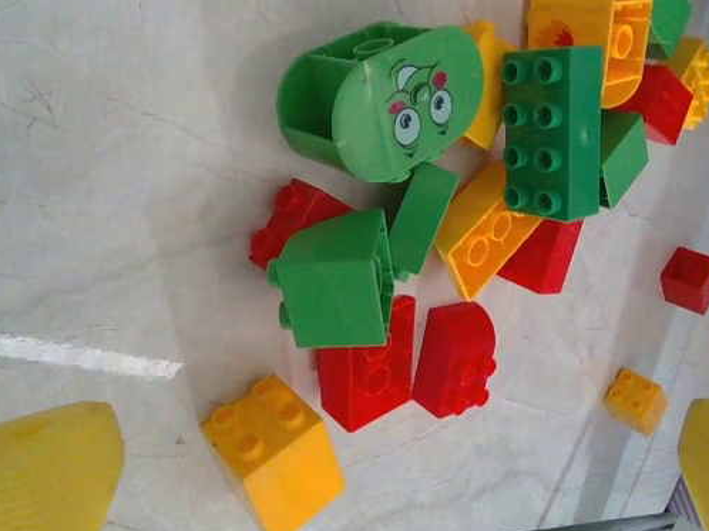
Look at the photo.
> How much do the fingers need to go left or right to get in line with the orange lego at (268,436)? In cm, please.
4.2 centimeters to the left
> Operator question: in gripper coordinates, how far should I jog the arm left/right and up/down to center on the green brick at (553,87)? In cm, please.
5.6 centimeters to the right; 2.7 centimeters up
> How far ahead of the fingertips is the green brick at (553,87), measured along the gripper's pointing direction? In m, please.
0.133 meters
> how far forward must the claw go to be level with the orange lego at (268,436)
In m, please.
0.064 meters
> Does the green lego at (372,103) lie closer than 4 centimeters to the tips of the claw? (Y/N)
N
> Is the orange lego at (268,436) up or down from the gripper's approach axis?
down
